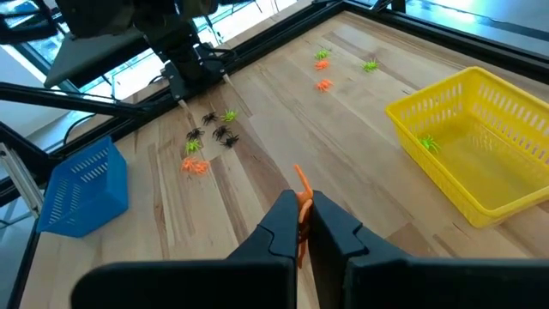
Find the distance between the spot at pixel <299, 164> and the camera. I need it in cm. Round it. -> Maybe 38 cm.
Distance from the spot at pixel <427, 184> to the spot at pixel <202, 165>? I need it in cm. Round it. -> Best guess: 32 cm.
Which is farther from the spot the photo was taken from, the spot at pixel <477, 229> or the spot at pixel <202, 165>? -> the spot at pixel <202, 165>
